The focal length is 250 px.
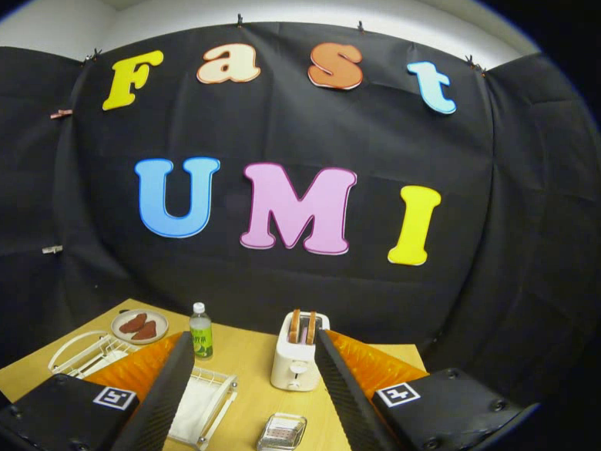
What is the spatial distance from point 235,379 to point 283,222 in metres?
0.531

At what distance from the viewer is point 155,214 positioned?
766 mm

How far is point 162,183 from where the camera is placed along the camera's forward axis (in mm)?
749

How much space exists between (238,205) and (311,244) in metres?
0.271

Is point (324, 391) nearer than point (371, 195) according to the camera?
Yes

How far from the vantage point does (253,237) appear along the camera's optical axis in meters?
0.789

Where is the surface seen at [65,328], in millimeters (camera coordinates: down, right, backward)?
(502, -971, -629)

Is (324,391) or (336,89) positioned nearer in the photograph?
(324,391)

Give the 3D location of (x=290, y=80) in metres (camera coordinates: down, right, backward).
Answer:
(-0.553, -0.011, -0.713)

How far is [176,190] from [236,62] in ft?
1.878

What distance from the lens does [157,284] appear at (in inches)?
31.84

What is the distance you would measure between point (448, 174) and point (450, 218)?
0.178m

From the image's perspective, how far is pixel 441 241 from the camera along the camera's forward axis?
2.684 ft

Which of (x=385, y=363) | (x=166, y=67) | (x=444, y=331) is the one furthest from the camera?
(x=444, y=331)

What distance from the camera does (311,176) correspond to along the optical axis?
30.43 inches

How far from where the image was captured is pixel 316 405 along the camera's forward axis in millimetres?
447

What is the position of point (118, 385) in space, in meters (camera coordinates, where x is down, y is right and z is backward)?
(0.075, -0.069, -0.061)

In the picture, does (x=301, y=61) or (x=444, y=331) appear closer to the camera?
(x=301, y=61)

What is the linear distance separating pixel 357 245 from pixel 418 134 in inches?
19.44

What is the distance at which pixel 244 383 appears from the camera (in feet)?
1.644

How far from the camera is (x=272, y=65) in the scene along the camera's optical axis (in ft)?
2.289

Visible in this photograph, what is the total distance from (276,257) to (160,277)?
0.441 m

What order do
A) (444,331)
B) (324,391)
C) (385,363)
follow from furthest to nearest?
(444,331) → (324,391) → (385,363)
